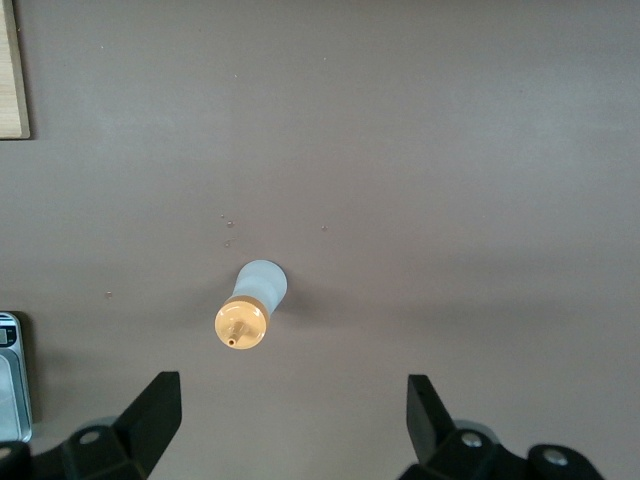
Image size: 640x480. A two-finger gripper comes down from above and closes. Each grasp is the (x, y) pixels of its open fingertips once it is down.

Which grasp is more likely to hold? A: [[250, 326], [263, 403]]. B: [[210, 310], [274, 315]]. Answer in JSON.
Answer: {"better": "B", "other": "finger_hits_object"}

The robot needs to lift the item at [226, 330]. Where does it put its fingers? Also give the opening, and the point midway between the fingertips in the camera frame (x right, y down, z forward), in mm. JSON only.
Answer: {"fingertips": [[212, 302], [275, 334]], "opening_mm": 74, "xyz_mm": [-82, 80, 403]}

